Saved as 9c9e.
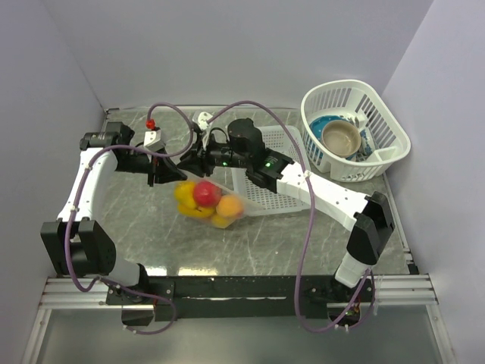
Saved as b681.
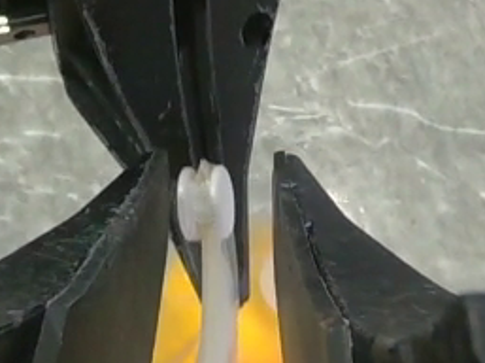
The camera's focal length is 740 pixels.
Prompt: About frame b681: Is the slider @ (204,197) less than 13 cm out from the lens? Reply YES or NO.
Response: NO.

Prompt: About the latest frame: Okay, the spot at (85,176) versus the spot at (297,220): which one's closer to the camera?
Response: The spot at (297,220).

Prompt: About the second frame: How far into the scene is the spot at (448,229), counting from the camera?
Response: 47 cm.

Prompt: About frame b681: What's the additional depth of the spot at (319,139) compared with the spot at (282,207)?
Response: 39 cm.

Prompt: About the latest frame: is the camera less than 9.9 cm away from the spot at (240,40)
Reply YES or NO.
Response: NO.

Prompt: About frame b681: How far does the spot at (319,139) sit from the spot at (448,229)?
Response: 10 cm.

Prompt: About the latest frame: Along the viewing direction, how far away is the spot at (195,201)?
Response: 18 cm.

